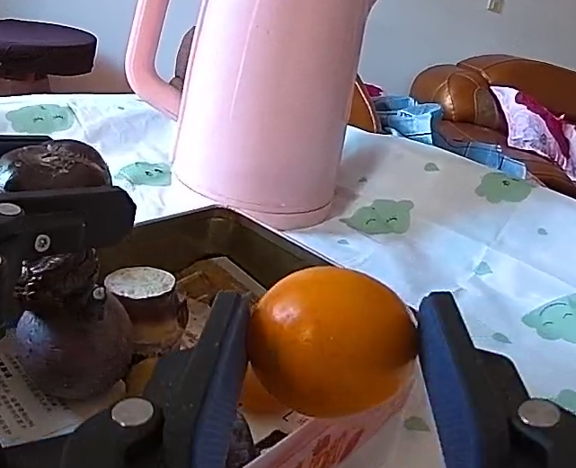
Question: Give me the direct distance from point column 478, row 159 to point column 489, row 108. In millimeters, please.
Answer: 967 millimeters

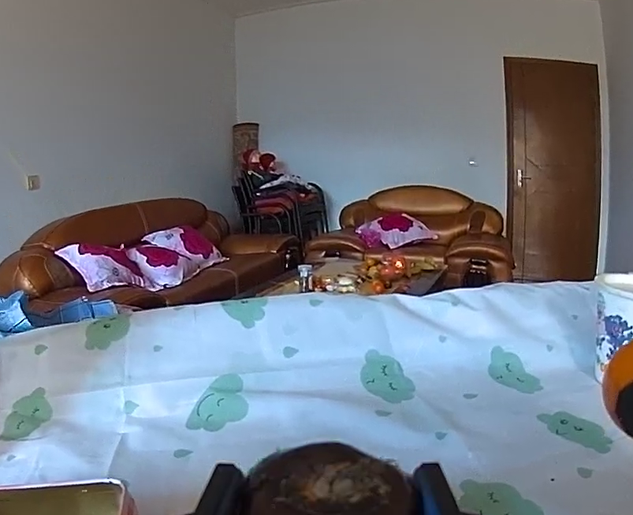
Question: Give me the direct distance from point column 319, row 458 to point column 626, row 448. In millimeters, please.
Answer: 290 millimeters

